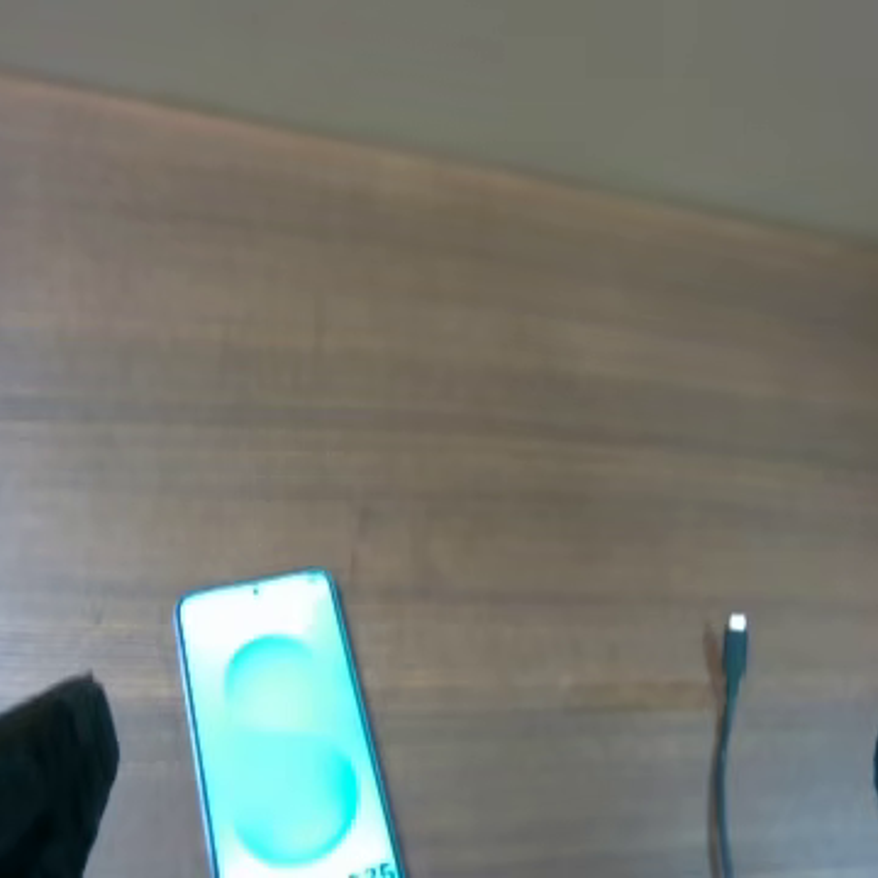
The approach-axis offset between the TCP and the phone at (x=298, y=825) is 5.7 inches.
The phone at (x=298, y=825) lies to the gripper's left.
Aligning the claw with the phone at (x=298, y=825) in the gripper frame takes 3.3 inches to the left and 8.1 inches down.
